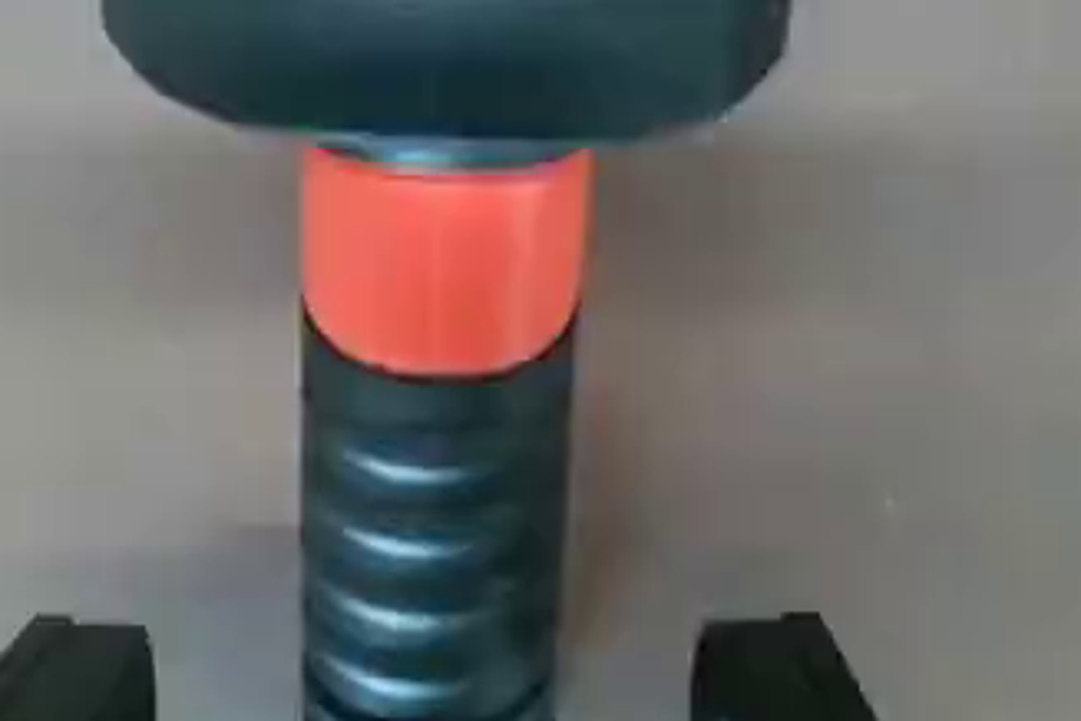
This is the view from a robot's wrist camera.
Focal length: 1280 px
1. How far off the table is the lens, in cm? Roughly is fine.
It's 20 centimetres up.
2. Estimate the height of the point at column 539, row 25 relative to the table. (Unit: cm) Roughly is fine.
It's 10 centimetres up.
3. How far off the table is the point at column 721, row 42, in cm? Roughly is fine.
It's 10 centimetres up.
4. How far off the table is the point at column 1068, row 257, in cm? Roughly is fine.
Its height is 0 centimetres.
